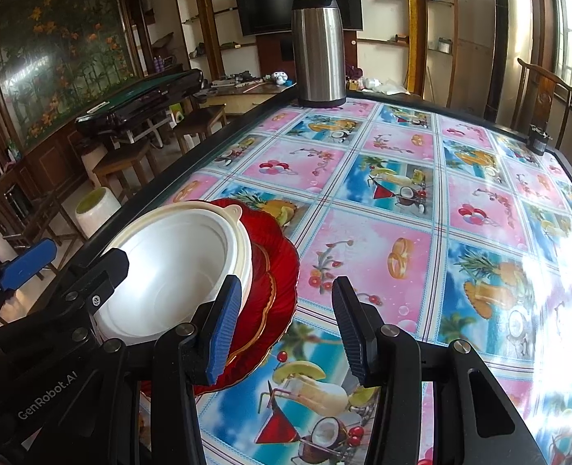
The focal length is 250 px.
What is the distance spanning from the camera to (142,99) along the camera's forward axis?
1.282 metres

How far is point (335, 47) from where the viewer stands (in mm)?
455

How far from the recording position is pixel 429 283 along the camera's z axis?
21.2 centimetres

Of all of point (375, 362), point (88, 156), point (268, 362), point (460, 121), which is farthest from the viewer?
point (88, 156)

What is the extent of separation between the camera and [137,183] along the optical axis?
1.648 m

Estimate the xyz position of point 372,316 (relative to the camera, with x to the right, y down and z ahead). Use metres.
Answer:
(0.032, 0.031, 0.086)

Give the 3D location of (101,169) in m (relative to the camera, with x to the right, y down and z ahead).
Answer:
(-1.119, -0.371, 1.194)

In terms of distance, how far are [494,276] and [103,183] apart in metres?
1.762

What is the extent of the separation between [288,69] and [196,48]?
1.215 m

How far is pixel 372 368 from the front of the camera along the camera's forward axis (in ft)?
0.219

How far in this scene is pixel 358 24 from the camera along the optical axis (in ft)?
5.032

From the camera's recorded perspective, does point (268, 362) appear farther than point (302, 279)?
No

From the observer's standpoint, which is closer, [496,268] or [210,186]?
[496,268]

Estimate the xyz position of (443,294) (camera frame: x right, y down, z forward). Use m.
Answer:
(0.149, 0.060, 0.201)

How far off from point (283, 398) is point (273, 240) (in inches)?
5.22

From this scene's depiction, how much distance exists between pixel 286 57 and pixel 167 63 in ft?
5.450

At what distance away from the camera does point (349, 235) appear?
0.265 meters

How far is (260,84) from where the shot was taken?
2255mm

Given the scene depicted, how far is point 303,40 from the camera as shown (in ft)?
1.477

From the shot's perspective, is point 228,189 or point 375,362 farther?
point 228,189

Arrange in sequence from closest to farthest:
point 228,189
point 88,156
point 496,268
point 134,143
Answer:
point 496,268
point 228,189
point 134,143
point 88,156

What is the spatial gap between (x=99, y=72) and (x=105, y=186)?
75.34 inches

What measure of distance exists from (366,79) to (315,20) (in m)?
1.844
